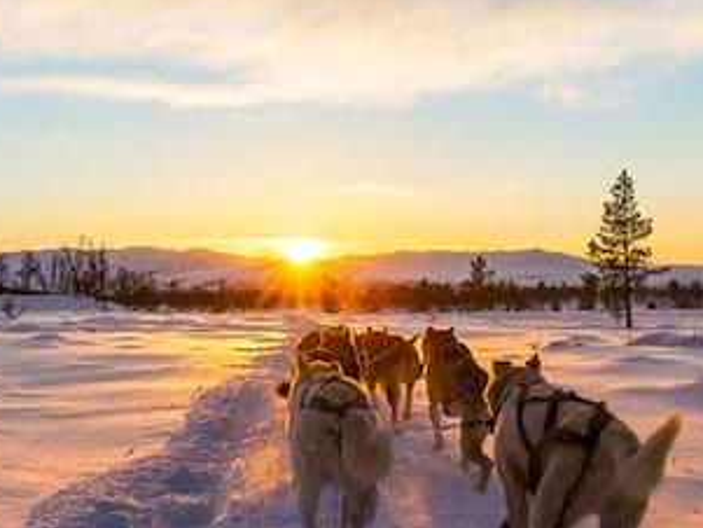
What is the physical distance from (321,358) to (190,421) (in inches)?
94.6

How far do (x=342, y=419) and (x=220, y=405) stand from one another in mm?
8186

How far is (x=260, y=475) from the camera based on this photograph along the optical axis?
913 cm

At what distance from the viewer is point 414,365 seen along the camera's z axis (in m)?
12.4

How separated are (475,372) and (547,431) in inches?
190

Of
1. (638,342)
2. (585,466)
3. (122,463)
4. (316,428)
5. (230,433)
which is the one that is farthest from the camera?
(638,342)

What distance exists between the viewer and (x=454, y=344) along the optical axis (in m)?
10.6

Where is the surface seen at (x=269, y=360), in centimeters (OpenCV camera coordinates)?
(-176, 204, 2174)

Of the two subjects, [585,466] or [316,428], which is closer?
[585,466]

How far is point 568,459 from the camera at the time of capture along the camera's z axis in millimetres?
4941

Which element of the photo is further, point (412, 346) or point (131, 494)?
point (412, 346)

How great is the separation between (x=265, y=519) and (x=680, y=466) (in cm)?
394

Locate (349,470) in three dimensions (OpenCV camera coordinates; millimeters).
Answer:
(-20, 1118, 5654)

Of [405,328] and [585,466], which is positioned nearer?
[585,466]

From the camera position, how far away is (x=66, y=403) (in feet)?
47.1

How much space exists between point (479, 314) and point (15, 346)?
114 ft

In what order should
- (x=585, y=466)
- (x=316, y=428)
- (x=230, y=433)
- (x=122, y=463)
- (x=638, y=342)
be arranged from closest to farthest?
(x=585, y=466) < (x=316, y=428) < (x=122, y=463) < (x=230, y=433) < (x=638, y=342)

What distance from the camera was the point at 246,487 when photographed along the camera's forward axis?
865cm

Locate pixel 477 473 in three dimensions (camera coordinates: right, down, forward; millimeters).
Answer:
(1081, 1795, 9045)

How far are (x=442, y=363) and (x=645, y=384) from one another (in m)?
6.05

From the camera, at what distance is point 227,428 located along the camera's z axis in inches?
468

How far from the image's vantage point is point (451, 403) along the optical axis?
9.97 metres

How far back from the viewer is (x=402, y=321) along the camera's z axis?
50535mm
